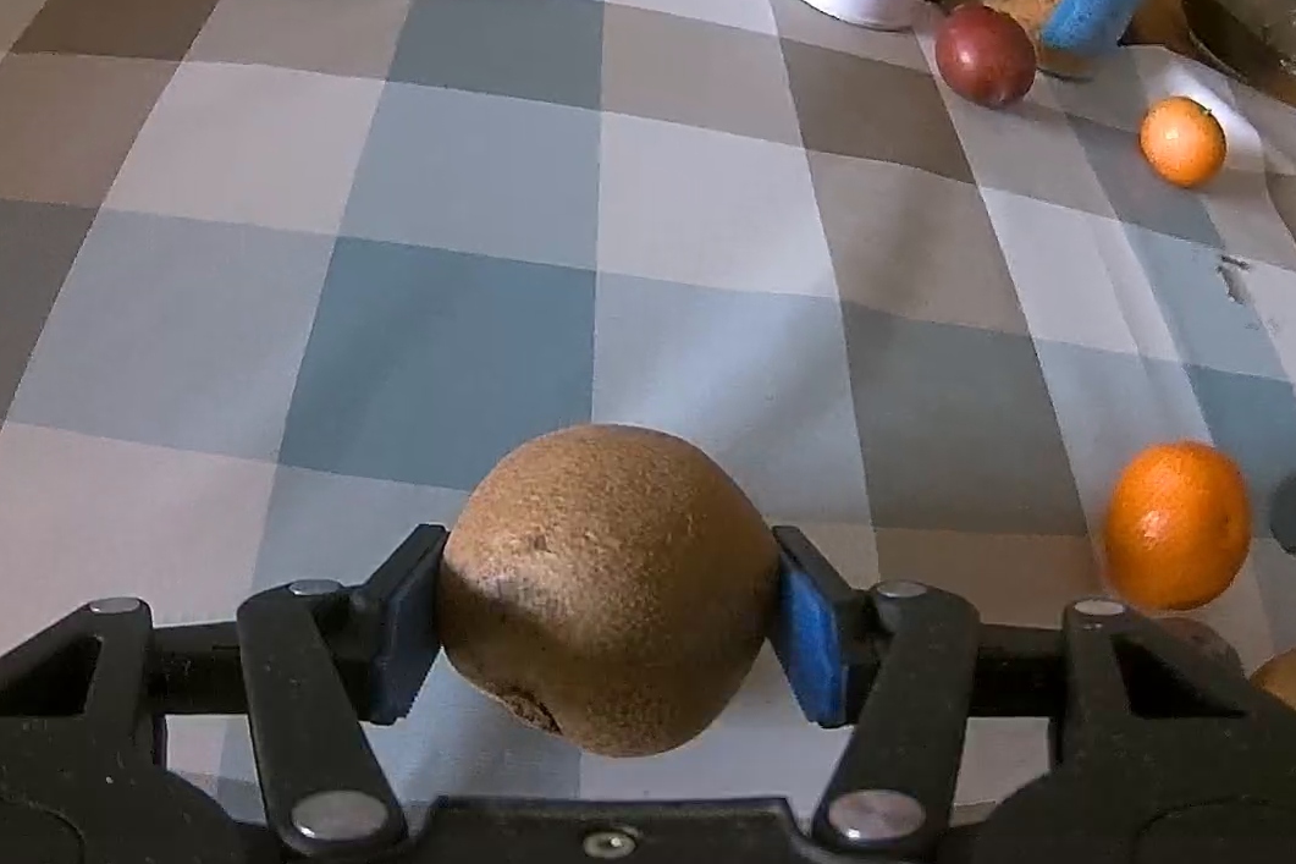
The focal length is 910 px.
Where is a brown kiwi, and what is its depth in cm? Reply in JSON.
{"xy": [605, 587], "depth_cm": 11.8}
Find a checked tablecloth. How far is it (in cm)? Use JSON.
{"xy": [237, 269], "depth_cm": 20.2}
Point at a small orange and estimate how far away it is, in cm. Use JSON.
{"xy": [1183, 141], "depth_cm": 31.0}
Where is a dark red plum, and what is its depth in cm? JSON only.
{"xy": [985, 54], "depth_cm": 29.9}
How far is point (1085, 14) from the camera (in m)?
0.323
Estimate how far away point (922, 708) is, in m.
0.074
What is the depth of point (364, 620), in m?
0.103
